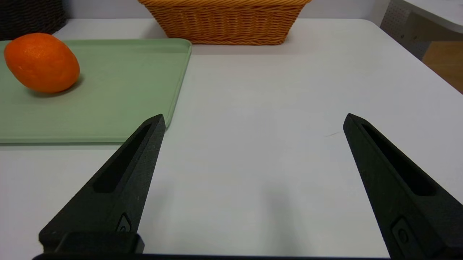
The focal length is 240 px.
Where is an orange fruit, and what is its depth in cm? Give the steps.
Position in the image: (42, 64)
Edges: (19, 80), (65, 44)
Size in the image = √((65 - 19)² + (80 - 44)²) = 58 px
Physical size ≈ 7.1 cm
Depth = focal length × physical size / size in the image = 240 × 7.1 / 58 = 29.4 cm
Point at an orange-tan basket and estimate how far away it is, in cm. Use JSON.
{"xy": [209, 22], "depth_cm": 41.1}
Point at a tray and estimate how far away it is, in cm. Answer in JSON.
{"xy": [124, 91], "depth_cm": 33.1}
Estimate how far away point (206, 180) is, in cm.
22.4
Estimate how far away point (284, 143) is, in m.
0.26
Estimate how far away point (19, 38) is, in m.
0.29
